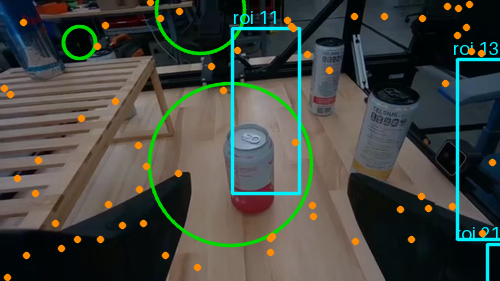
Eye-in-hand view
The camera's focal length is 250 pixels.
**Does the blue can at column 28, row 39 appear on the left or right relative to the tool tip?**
Left

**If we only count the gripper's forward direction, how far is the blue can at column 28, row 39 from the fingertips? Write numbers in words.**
Twenty-nine centimetres

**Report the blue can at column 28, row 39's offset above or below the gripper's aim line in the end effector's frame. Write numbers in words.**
Seven centimetres up

